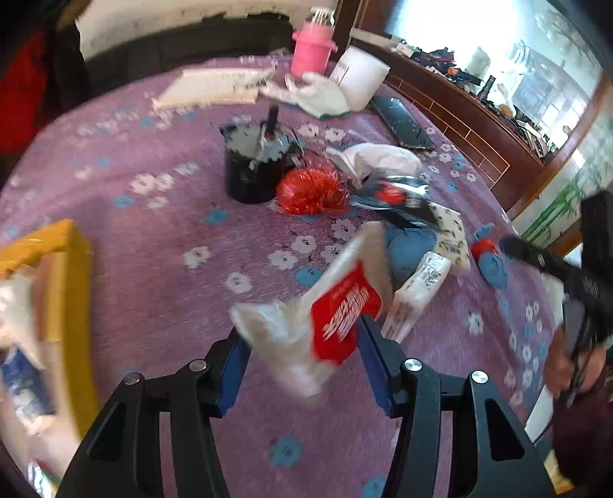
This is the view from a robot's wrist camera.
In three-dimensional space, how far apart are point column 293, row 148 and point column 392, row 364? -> Approximately 185 millimetres.
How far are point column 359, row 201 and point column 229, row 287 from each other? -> Approximately 114 millimetres.
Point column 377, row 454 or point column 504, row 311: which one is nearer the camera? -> Point column 377, row 454.
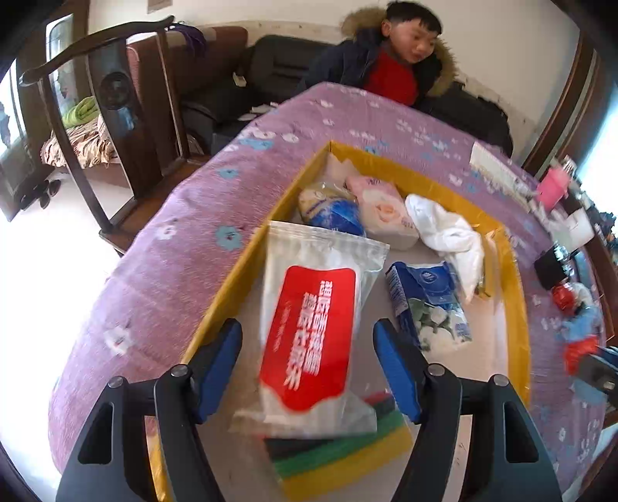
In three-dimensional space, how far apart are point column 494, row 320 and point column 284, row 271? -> Approximately 209 millimetres.
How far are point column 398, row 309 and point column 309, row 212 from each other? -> Approximately 97 millimetres.
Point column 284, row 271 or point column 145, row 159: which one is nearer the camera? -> Point column 284, row 271.
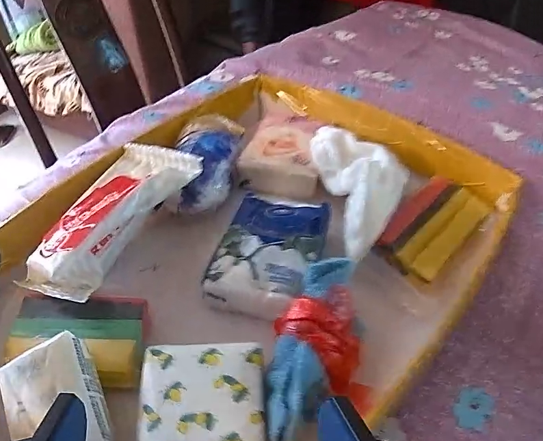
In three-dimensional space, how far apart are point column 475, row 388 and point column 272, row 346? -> Approximately 108 millimetres.
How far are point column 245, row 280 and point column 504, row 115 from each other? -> Approximately 341 millimetres.
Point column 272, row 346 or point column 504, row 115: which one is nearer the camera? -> Point column 272, row 346.
